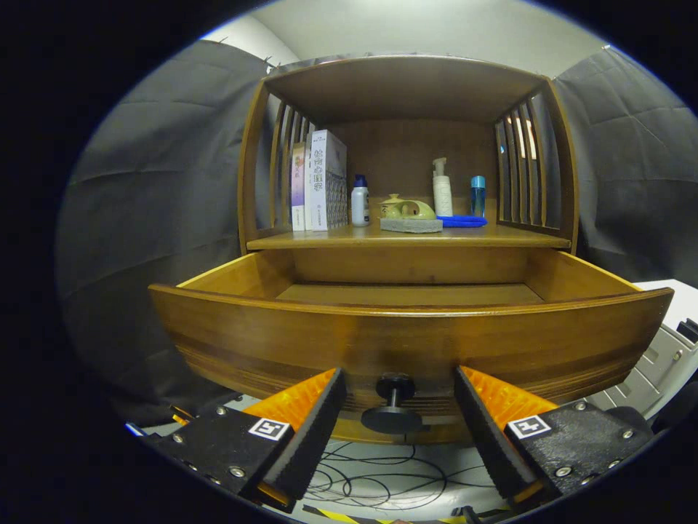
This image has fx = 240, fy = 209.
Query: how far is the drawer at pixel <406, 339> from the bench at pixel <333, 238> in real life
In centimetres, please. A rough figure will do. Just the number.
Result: 25
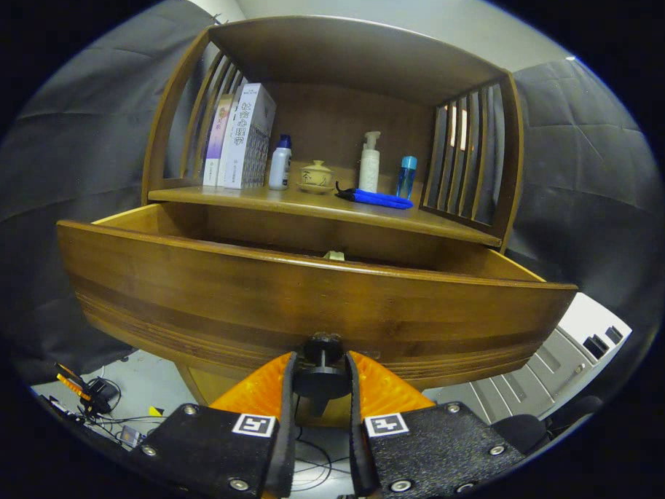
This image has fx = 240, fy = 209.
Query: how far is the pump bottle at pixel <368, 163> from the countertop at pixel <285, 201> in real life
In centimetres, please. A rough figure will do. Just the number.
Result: 29
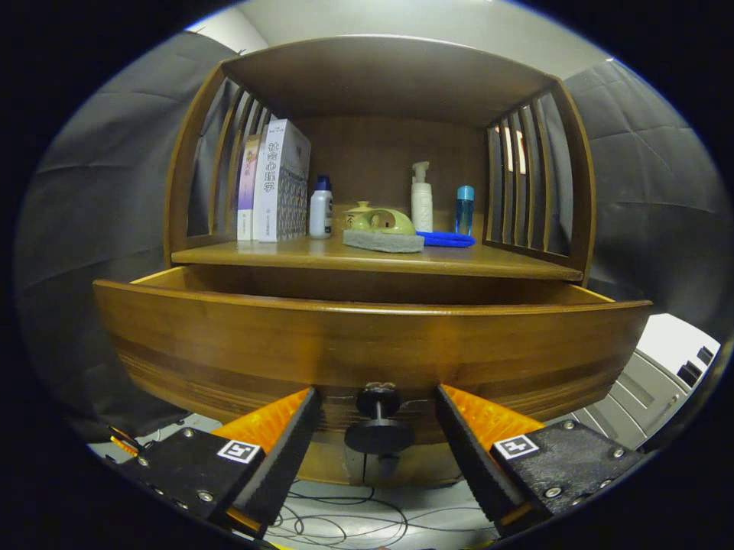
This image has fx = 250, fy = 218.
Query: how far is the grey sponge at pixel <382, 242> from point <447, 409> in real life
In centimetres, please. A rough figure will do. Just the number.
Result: 23
